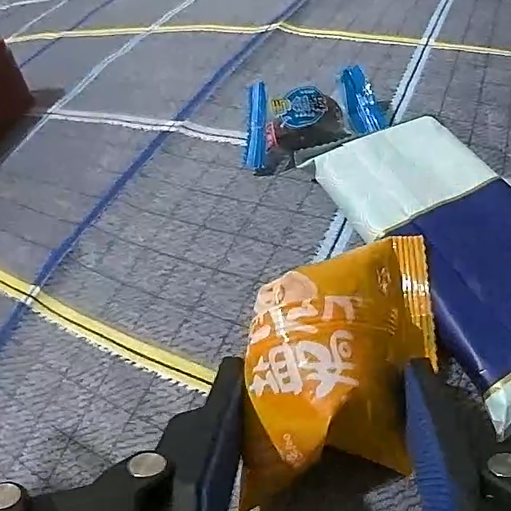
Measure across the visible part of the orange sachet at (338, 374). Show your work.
Actual span ≈ 3.6 cm
Edges: (243, 372), (399, 376)
Span in the image = √((399 - 243)² + (376 - 372)²) = 156 px
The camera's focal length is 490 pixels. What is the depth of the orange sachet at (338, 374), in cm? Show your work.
Depth = focal length · actual span / span in the image = 490 · 3.6 / 156 = 11.3 cm
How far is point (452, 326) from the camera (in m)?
0.13
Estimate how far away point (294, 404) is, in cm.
9.9
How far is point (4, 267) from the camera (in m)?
0.18
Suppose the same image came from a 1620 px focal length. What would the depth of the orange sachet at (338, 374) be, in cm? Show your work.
Depth = focal length · actual span / span in the image = 1620 · 3.6 / 156 = 37.4 cm
